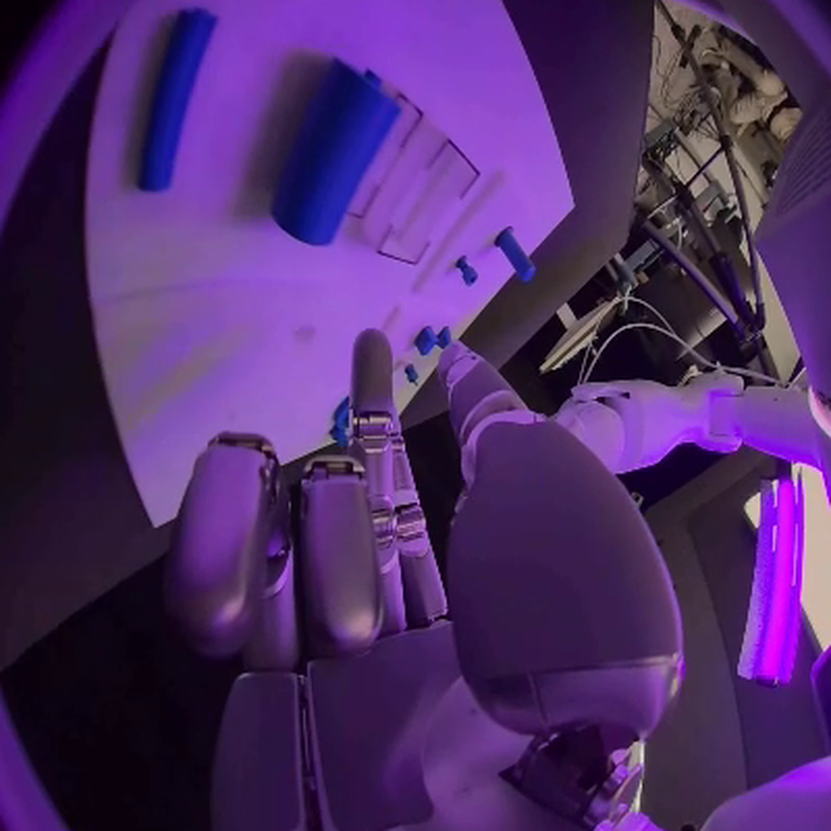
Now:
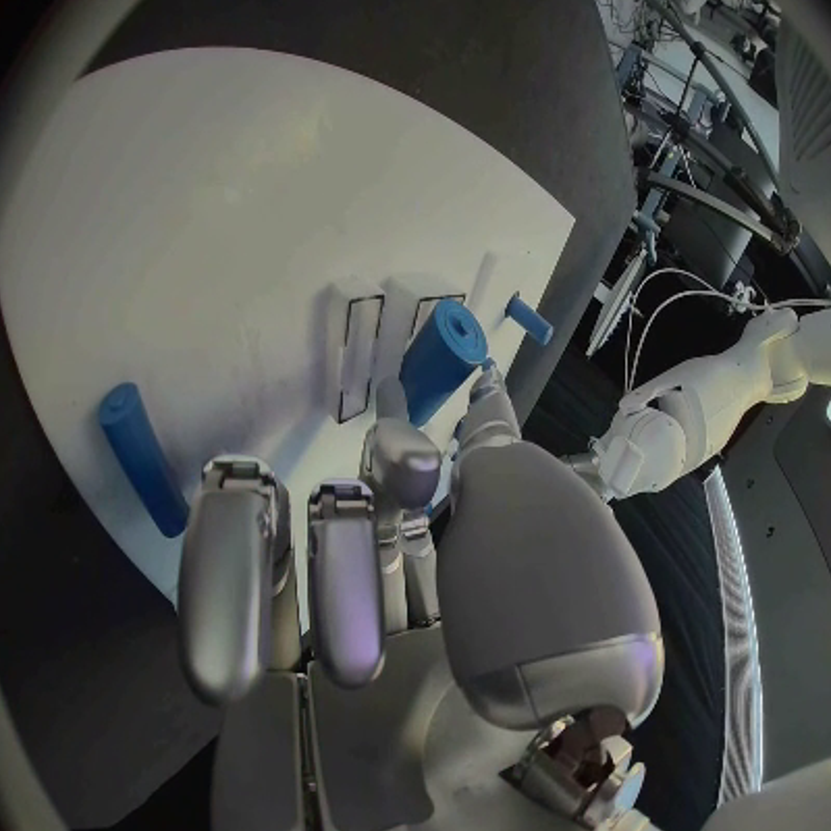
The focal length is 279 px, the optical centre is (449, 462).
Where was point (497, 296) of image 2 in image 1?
[493, 219]
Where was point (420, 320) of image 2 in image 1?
[442, 159]
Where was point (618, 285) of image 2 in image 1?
[584, 319]
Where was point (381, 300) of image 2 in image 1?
[419, 114]
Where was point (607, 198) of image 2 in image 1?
[605, 211]
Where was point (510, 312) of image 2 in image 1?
[500, 242]
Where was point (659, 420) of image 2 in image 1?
[605, 411]
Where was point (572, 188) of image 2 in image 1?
[581, 173]
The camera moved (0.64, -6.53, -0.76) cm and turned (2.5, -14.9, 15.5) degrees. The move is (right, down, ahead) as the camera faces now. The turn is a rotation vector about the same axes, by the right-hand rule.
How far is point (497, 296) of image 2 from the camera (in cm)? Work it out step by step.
Same point in image 1: (493, 219)
Lens distortion: too large to triangulate
Depth ≈ 21.1 cm
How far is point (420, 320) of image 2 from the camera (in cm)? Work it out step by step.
Same point in image 1: (442, 159)
Lens distortion: too large to triangulate
Depth ≈ 13.0 cm
